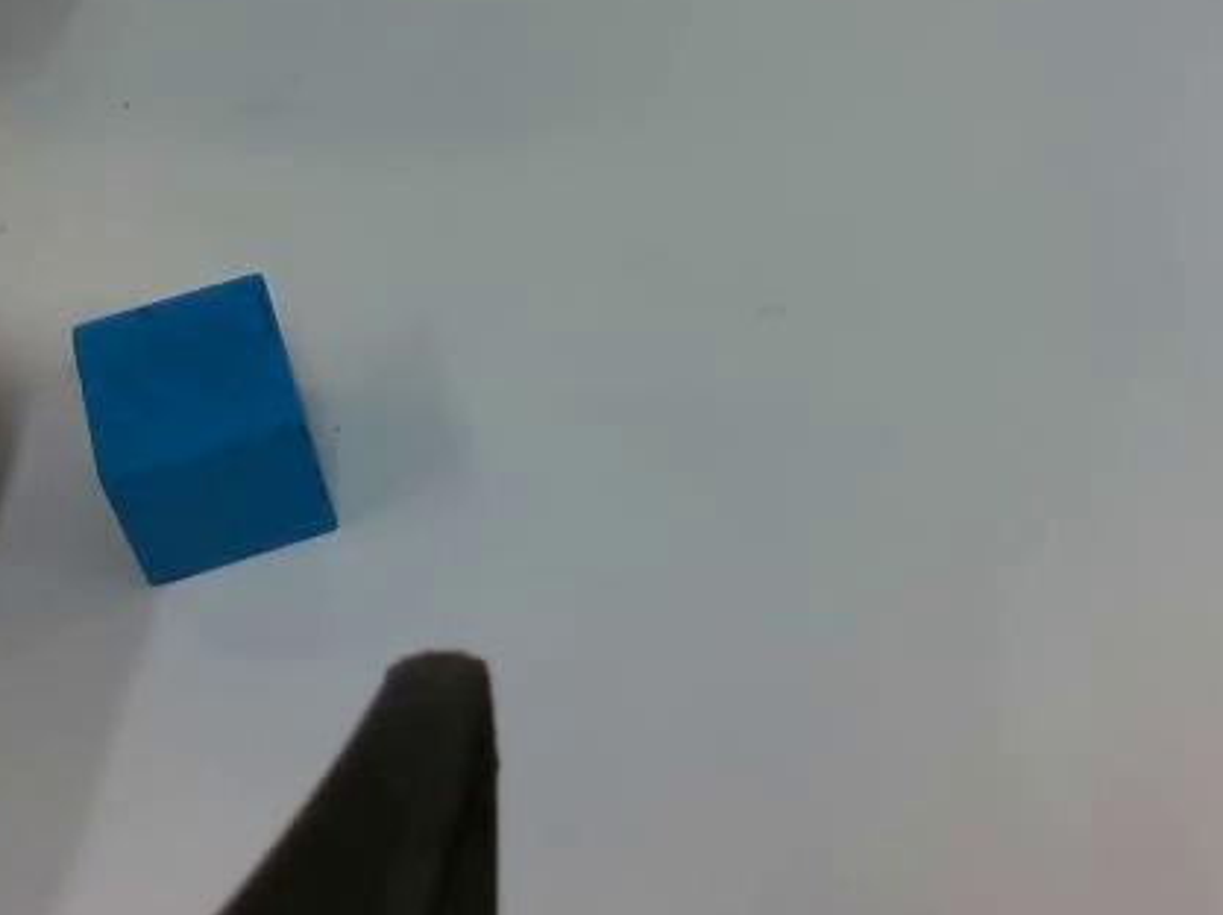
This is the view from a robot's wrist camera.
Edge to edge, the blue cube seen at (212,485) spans 4.8cm.
